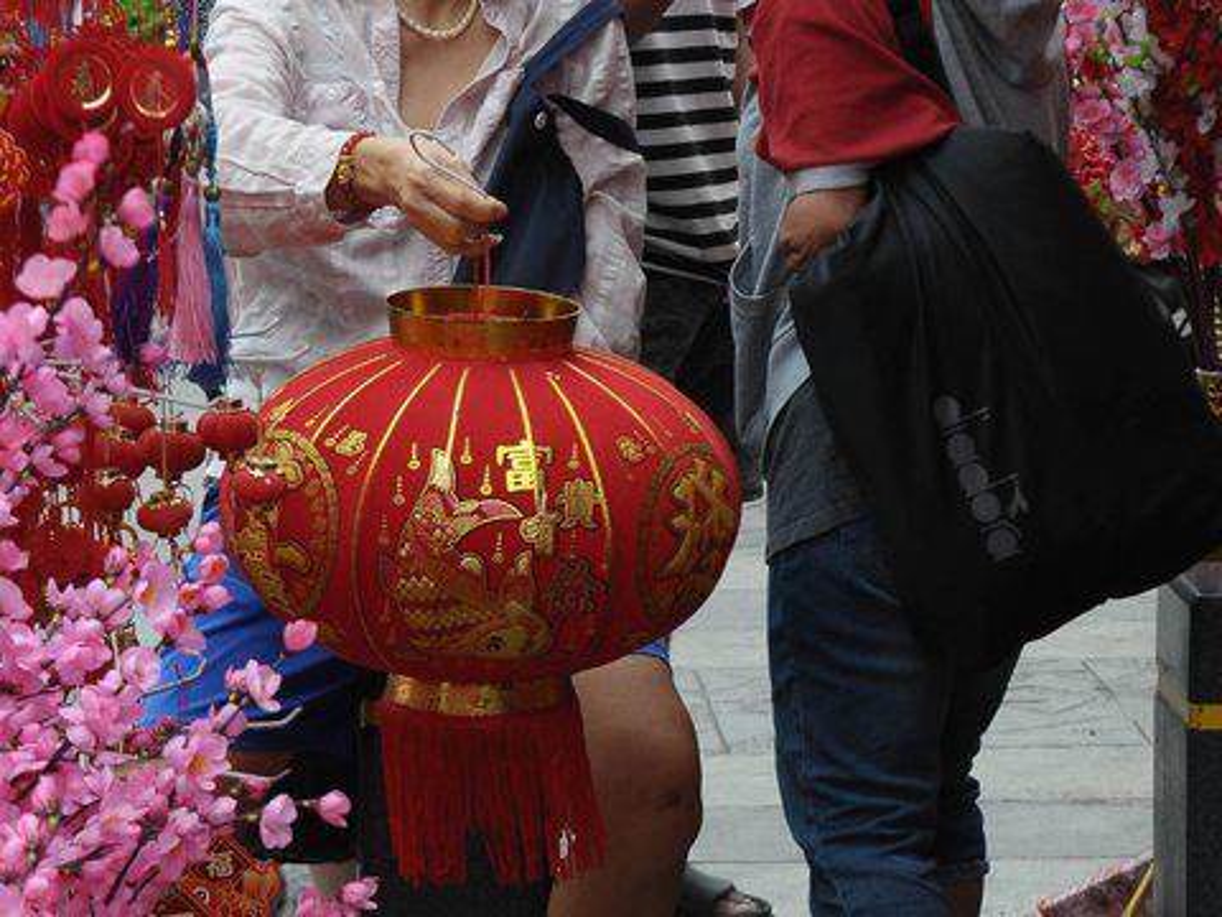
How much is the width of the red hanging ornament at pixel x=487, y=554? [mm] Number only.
383
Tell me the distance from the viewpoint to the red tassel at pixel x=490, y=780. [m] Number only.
2.160
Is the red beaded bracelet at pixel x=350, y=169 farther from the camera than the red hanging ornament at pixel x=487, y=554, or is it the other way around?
red beaded bracelet
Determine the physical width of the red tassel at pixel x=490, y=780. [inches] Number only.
7.4
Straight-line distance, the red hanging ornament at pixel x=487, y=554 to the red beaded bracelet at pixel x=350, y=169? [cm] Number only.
49.8
